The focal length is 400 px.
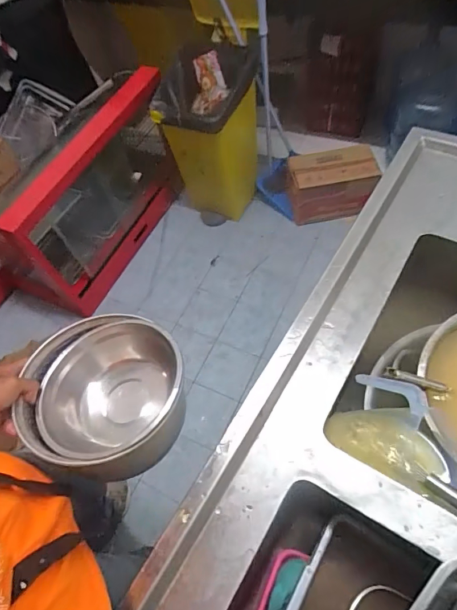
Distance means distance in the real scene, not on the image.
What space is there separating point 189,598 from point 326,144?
2.204m

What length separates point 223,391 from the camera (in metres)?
1.551

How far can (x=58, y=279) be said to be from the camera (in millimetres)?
1698

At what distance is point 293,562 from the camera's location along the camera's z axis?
739 mm

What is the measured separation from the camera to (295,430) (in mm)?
618

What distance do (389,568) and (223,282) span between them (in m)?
1.355

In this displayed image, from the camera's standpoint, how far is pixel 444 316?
78.1 cm

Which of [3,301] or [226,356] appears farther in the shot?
[3,301]

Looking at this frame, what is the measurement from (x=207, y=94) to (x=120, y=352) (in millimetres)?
1455

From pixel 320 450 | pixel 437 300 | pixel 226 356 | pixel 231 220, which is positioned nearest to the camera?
pixel 320 450

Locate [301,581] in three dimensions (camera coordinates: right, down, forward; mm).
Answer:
(110, 413, 588)

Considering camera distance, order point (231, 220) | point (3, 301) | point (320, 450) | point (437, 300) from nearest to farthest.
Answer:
point (320, 450) < point (437, 300) < point (3, 301) < point (231, 220)

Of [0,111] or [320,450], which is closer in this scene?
[320,450]

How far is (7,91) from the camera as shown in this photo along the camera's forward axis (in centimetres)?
184.1

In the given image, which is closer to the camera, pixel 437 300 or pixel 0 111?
pixel 437 300

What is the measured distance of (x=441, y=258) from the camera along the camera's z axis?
763mm

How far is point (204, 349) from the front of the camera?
1651 millimetres

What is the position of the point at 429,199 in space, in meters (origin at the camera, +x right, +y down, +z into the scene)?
(0.419, -0.220, 0.826)

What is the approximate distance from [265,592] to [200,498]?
1.104 ft

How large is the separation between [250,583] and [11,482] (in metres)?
0.540

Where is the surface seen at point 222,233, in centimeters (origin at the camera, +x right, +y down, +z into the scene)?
(-2.9, -36.2, 201.4)

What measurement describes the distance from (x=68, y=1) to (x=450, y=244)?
75.52 inches

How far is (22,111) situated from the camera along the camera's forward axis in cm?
185.5
